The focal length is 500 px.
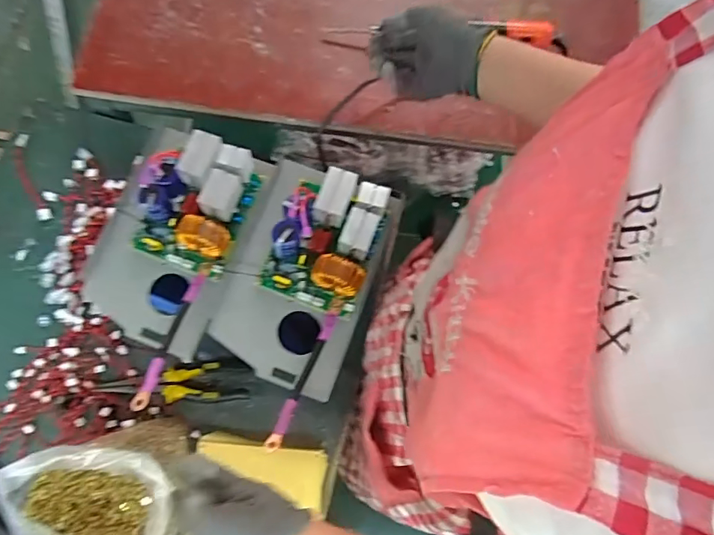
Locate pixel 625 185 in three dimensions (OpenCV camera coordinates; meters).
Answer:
(0.123, -0.037, 0.253)

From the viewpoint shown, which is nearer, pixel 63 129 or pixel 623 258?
pixel 623 258

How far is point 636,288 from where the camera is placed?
22.8cm

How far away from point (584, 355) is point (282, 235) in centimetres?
41.3

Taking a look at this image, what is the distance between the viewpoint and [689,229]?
0.22m

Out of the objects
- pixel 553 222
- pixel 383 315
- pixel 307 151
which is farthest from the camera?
pixel 307 151

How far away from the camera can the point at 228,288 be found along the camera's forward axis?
0.60m

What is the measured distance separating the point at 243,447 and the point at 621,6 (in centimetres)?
84.5

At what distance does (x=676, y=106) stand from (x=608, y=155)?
3.2 cm

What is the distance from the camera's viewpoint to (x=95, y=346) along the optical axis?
0.64 metres

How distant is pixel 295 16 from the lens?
0.76 meters

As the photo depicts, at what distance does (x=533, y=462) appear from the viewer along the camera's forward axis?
22.1cm

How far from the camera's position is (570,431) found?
8.42 inches

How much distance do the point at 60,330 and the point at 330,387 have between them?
38.1 centimetres

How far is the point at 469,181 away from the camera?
1.20m

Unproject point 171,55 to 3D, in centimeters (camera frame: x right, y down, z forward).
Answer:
(-26.9, -30.4, 71.6)

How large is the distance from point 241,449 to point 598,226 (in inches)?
19.54

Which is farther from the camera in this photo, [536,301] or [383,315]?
[383,315]

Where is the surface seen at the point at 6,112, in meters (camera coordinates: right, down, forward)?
(-1.078, -0.476, 1.461)

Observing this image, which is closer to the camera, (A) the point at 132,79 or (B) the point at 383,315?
(B) the point at 383,315

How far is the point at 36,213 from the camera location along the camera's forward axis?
2.250 feet

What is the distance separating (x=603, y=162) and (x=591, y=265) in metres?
0.06

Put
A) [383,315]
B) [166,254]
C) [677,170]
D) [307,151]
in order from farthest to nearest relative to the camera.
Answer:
[307,151] > [166,254] > [383,315] > [677,170]
